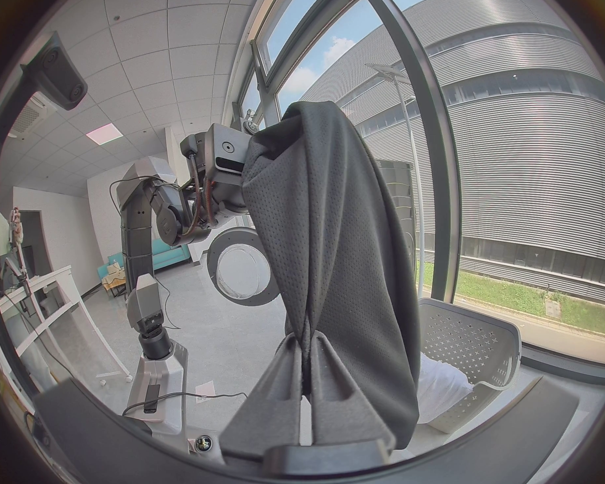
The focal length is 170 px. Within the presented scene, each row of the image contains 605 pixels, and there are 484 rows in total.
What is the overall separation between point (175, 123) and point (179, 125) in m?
0.12

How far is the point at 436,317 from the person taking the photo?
0.45 m

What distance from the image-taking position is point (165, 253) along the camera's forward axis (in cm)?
370.5

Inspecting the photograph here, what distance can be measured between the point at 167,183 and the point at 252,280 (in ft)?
2.50

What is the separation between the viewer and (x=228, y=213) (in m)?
0.18

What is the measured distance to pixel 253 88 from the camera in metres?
1.98

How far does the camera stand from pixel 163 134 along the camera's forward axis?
108.75 inches

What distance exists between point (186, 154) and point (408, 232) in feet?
2.23

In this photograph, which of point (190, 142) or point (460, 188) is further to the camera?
point (460, 188)

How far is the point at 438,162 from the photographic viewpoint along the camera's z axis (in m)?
0.44

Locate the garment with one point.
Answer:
(333, 241)

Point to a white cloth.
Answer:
[445, 387]

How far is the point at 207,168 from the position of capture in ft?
0.38

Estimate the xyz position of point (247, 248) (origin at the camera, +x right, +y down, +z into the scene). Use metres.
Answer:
(-0.298, 0.033, 0.896)

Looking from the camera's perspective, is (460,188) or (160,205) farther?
(460,188)

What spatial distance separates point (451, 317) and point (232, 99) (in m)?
4.02

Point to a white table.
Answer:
(49, 300)

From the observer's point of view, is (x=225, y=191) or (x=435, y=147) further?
(x=435, y=147)

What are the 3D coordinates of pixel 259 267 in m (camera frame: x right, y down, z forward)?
(-0.232, 0.141, 0.912)

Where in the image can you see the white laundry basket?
(477,340)

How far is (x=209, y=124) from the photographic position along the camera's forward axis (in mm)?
3104
